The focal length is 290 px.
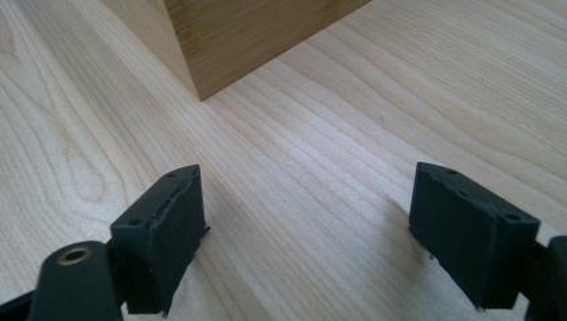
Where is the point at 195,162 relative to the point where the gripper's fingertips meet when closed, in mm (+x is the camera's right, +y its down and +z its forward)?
(-43, -8, 2)

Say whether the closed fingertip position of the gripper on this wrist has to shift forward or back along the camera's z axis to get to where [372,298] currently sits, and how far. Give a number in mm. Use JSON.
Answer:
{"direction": "back", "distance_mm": 22}

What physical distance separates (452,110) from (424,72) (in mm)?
24

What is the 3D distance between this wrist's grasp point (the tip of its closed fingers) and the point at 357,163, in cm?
2.2

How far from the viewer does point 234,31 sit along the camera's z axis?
0.116 m

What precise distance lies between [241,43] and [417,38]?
94mm

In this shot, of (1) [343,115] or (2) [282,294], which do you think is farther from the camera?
(1) [343,115]

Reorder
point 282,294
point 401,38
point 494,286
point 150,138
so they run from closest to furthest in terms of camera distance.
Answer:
point 494,286, point 282,294, point 150,138, point 401,38

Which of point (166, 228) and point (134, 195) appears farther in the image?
point (134, 195)

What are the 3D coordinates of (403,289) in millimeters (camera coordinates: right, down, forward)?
(38, 41, 91)

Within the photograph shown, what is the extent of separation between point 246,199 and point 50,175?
7.7cm

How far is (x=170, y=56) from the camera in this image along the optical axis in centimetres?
12.3

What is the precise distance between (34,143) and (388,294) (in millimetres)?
147

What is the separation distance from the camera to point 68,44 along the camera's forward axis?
149 millimetres

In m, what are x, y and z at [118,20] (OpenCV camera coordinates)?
(-0.090, -0.077, 0.158)

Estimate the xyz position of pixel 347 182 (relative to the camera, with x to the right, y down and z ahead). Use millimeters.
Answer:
(24, 8, 110)

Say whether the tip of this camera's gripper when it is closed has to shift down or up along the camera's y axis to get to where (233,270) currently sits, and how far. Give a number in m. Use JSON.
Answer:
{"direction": "down", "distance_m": 0.027}

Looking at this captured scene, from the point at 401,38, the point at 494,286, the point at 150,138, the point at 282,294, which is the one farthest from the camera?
the point at 401,38

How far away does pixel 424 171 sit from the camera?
81 mm

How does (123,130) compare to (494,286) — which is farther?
(123,130)

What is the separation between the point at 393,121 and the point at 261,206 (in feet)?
0.221

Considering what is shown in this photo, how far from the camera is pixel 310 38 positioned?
0.495ft

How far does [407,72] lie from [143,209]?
129mm

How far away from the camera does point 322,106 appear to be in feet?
0.420

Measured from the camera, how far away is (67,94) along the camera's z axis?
0.132 metres

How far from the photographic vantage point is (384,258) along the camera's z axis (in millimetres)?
96

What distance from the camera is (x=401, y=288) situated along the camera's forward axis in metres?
0.092
